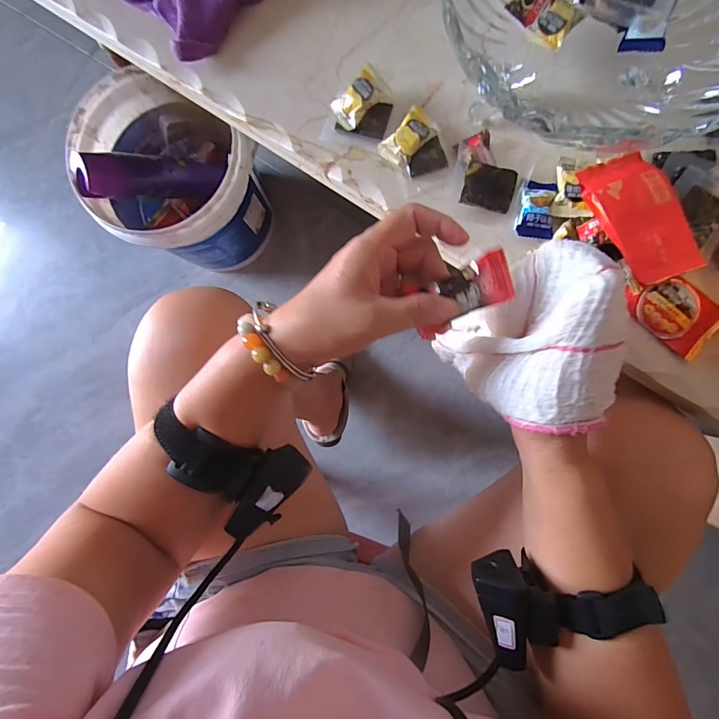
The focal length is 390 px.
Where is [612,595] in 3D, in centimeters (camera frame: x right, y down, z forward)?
(15.6, 14.5, 23.8)

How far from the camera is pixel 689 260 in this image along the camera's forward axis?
0.917 ft

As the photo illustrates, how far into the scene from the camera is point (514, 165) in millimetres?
324

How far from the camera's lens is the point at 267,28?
341 mm

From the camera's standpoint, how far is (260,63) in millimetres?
342

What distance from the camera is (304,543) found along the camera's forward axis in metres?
0.373

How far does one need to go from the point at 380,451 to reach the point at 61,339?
722 mm

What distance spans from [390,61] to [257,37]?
121mm

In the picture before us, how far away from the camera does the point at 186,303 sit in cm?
32.9

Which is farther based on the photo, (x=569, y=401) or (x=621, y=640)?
(x=621, y=640)

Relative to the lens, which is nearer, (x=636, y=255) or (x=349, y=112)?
(x=636, y=255)

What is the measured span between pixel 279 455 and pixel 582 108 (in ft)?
1.136

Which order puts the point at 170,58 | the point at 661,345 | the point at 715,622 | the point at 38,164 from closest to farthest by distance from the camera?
1. the point at 661,345
2. the point at 170,58
3. the point at 715,622
4. the point at 38,164

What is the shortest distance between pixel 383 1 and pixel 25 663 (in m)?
0.491

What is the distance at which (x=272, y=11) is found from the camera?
341mm

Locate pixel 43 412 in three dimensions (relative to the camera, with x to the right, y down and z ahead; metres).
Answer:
(-0.669, 0.111, 0.818)

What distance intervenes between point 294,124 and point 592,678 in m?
0.461

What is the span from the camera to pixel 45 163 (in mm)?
837

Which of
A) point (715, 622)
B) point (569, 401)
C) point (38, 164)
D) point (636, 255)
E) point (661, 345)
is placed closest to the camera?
point (569, 401)

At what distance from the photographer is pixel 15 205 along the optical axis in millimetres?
831

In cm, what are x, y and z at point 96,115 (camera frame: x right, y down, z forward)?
(-39.6, -36.7, 58.3)

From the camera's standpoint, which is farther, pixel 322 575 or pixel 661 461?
pixel 322 575

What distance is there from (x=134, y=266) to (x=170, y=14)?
23.42 inches
